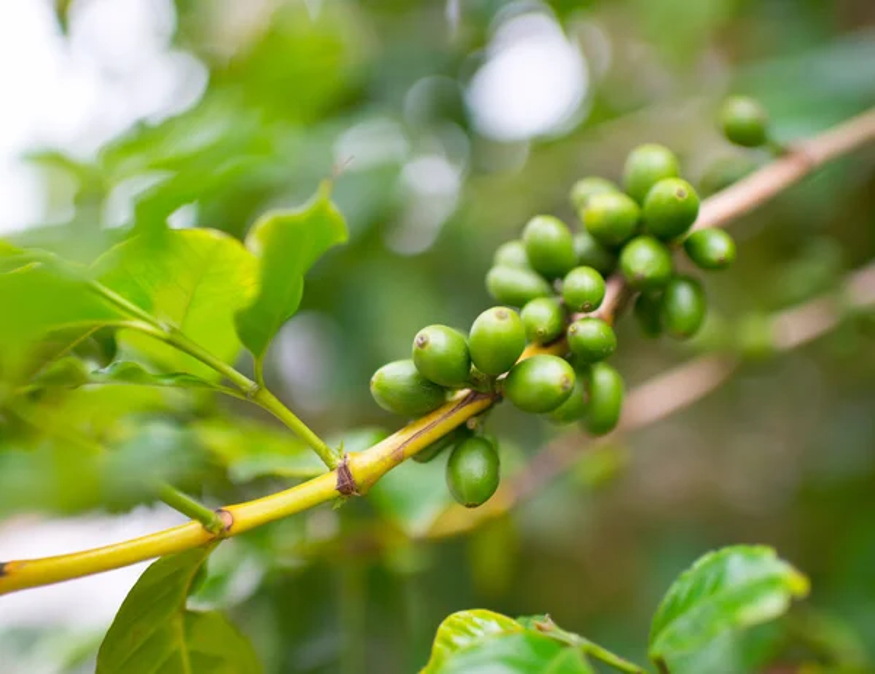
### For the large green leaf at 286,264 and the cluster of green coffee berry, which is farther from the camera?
the cluster of green coffee berry

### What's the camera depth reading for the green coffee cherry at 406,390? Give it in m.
~0.227 m

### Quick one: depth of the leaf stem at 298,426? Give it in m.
~0.224 m

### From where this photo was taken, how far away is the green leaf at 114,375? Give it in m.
~0.229 m

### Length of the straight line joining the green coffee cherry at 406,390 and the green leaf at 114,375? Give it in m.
~0.056 m

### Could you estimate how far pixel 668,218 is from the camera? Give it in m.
~0.248 m

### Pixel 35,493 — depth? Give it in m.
~0.221 m

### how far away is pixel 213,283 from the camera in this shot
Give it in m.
~0.230 m

